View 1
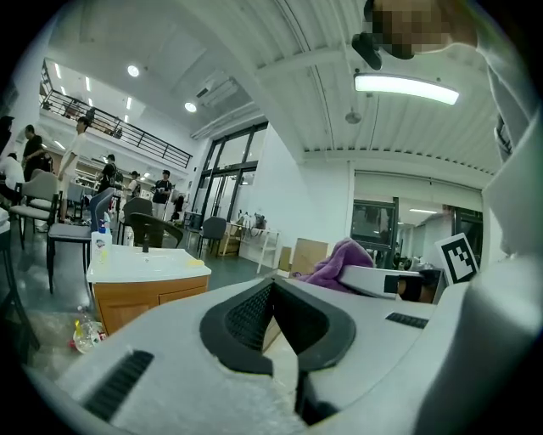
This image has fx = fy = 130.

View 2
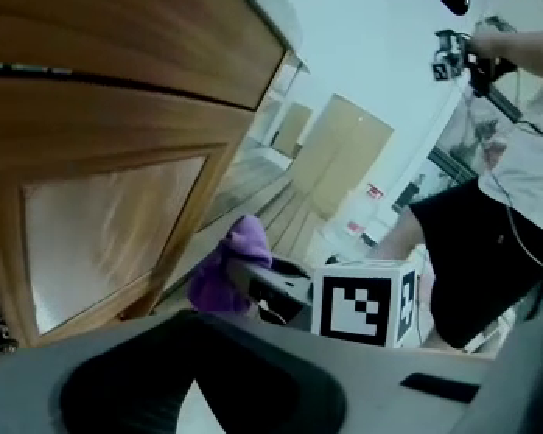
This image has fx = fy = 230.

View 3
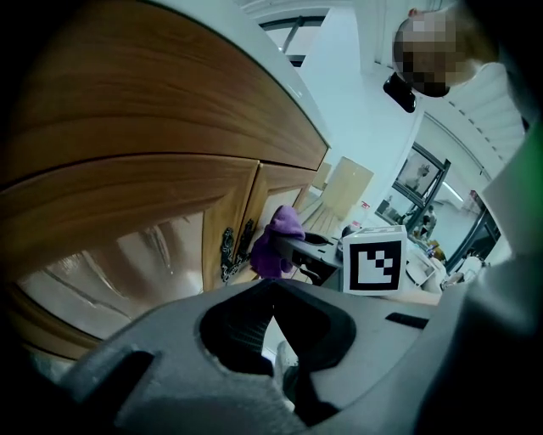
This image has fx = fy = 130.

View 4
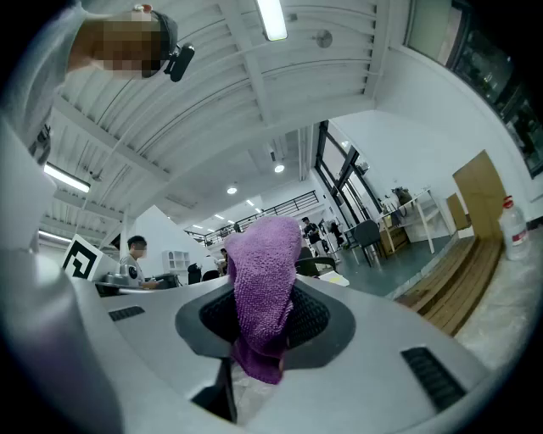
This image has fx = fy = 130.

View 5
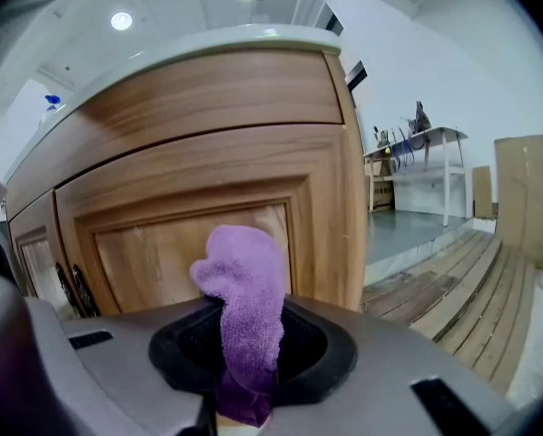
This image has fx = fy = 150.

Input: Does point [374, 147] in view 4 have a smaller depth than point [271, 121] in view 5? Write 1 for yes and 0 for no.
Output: 0
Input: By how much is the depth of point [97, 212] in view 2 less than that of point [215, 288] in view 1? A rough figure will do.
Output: 4 ft
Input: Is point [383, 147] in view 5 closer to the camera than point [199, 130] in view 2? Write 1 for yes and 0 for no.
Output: 0
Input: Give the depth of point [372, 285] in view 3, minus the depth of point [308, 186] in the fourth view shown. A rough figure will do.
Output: -23 ft
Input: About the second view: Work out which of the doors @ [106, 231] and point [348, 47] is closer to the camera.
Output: the doors @ [106, 231]
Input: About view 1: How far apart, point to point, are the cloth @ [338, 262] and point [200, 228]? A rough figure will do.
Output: 17 ft
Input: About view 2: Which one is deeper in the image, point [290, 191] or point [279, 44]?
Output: point [290, 191]
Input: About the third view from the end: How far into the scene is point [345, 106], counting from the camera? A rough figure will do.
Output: 5 ft
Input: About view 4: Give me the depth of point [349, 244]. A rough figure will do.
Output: 15 ft
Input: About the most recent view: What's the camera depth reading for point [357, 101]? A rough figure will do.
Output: 8 ft
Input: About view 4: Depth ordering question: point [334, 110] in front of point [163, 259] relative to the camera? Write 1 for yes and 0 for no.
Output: 1
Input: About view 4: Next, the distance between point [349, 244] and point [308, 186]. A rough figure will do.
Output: 13 ft
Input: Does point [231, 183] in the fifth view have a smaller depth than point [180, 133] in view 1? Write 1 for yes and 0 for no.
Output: 1
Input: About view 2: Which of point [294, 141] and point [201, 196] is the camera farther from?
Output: point [294, 141]
